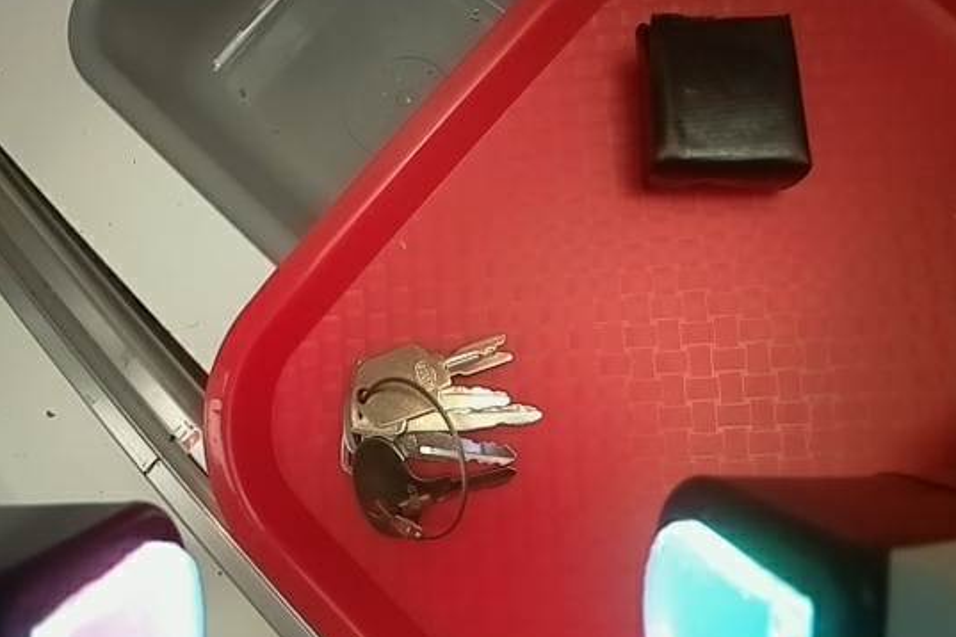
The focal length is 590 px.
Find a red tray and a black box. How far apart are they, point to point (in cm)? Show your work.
Red tray: pixel (787, 333), depth: about 17.4 cm
Black box: pixel (725, 114), depth: about 16.2 cm
Difference across the image: about 6.8 cm
Depth difference = 17.4 - 16.2 = 1.2 cm
Straight-line distance = sqrt(difference across the image^2 + depth difference^2) = sqrt(6.8^2 + 1.2^2) = 6.9 cm
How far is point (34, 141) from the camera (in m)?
0.237
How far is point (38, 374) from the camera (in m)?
0.240
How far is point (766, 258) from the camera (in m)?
0.177
